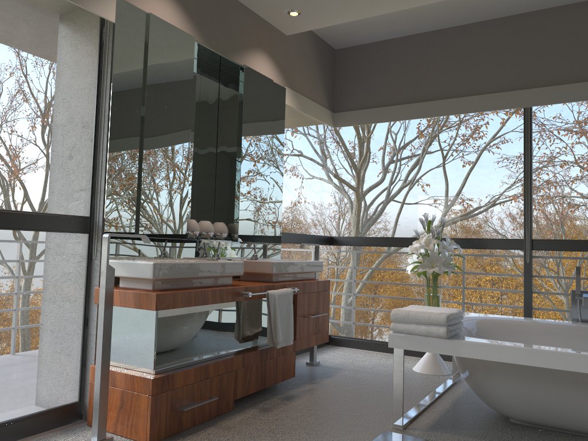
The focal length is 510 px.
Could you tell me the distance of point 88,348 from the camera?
273cm

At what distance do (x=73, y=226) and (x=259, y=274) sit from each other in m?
1.33

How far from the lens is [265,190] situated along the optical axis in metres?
4.04

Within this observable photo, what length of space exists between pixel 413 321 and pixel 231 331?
41.5 inches

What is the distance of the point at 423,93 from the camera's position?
186 inches

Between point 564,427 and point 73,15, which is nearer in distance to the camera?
point 564,427

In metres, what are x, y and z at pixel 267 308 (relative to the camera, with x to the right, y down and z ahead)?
(-0.16, 0.57, 3.15)

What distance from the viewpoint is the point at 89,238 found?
2757 millimetres

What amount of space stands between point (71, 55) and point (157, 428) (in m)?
5.92

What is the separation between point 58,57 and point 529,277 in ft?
20.1

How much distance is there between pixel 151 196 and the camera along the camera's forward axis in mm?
3007

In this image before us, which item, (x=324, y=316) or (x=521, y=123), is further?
(x=521, y=123)

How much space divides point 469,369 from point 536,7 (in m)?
3.10

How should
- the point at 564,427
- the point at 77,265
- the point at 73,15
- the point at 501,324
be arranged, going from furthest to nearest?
the point at 73,15 > the point at 77,265 > the point at 501,324 > the point at 564,427

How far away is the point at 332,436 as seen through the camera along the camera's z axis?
2581 mm

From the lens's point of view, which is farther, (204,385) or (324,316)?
(324,316)

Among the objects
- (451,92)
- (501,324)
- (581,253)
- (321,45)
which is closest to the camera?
(501,324)

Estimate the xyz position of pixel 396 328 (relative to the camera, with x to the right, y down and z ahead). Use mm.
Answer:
(552, 607, 2741)

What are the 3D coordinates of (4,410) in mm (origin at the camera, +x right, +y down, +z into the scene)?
(-3301, 2225, 5815)

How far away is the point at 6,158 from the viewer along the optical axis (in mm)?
4203

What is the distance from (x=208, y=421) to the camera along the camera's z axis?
9.02 ft

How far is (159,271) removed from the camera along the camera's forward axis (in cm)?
254

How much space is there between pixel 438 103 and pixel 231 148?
2023 millimetres
